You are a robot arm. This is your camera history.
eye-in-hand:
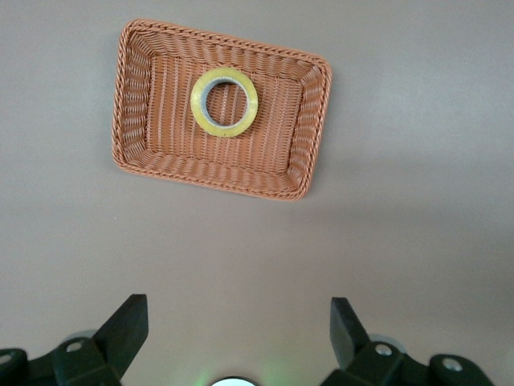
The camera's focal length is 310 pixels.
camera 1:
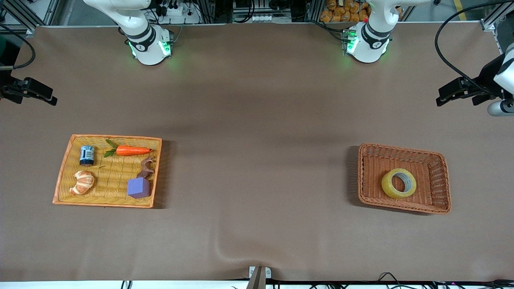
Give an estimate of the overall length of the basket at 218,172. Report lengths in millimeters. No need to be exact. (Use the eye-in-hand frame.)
About 343 mm.
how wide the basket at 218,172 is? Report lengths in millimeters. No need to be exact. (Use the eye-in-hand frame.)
About 244 mm.
